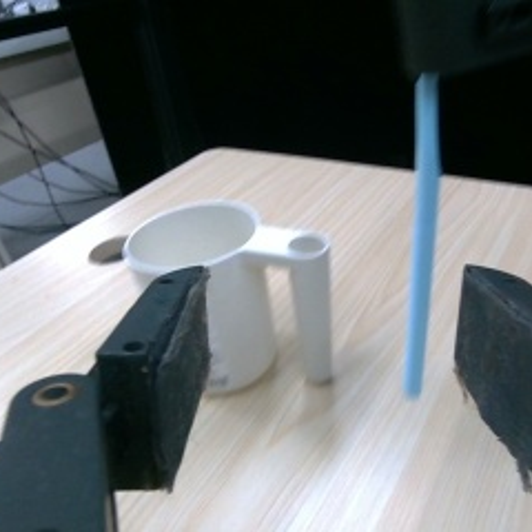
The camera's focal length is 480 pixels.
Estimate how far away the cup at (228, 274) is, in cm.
28.7
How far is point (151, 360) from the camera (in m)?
0.070
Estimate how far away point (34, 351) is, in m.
0.349
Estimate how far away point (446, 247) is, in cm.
39.8
